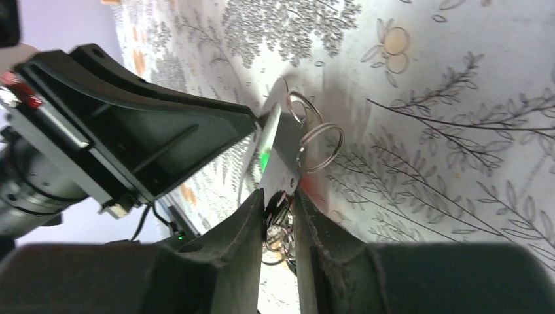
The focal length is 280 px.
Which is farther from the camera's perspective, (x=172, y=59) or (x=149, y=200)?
(x=172, y=59)

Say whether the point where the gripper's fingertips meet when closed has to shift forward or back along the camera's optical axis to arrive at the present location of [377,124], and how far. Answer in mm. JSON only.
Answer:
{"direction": "back", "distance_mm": 29}

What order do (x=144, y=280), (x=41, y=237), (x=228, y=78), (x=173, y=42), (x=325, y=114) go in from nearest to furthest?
(x=144, y=280) → (x=325, y=114) → (x=228, y=78) → (x=173, y=42) → (x=41, y=237)

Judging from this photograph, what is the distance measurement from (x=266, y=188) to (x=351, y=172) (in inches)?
1.71

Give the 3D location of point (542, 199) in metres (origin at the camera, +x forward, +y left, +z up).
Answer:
(0.081, -0.076, -0.012)

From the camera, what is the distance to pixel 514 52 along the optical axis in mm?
78

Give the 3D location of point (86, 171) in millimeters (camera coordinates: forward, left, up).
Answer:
(160, 111, -7)

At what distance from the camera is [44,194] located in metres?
0.180

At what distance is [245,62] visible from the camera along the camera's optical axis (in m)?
0.191

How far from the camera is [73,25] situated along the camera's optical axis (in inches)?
19.98

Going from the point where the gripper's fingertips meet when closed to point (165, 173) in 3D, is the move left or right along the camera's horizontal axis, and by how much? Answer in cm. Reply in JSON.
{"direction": "left", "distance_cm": 7.3}

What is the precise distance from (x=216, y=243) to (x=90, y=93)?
12.1cm

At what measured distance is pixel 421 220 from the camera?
0.115 m

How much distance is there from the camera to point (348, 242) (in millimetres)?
78

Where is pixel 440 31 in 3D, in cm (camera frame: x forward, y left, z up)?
(9.1, -5.2, 4.2)

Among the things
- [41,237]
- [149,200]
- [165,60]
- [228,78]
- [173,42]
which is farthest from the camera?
[41,237]

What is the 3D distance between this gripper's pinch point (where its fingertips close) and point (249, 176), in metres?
0.086

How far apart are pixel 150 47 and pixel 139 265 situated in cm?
40.2

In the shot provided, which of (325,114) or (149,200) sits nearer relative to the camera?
(325,114)

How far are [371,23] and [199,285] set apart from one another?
0.110 meters

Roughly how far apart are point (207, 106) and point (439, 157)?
135 millimetres

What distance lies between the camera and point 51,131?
0.505 feet

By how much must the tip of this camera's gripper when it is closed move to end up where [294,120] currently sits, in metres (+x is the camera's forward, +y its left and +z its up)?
(0.001, -0.009, 0.040)

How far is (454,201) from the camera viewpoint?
0.102 metres

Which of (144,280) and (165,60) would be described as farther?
(165,60)

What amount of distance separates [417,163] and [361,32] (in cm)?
5.7

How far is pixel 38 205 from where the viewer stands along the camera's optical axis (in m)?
0.185
